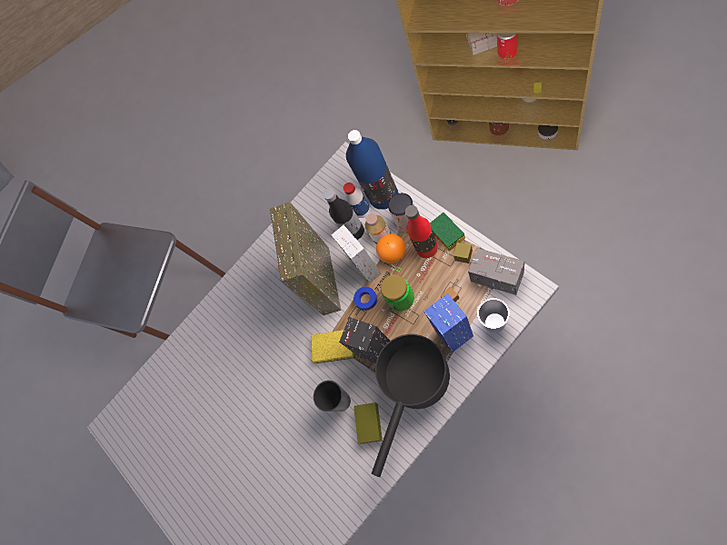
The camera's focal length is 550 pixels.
3D distance between the spot at pixel <29, 205> and the bottle at <421, 232> - 5 ft
3D distance between the spot at pixel <234, 224> and the spot at pixel <459, 421> - 5 ft
3D distance between the spot at pixel <273, 260> and the spot at pixel <577, 379> - 4 ft
lens-to-spot at pixel <577, 379> distance - 7 ft
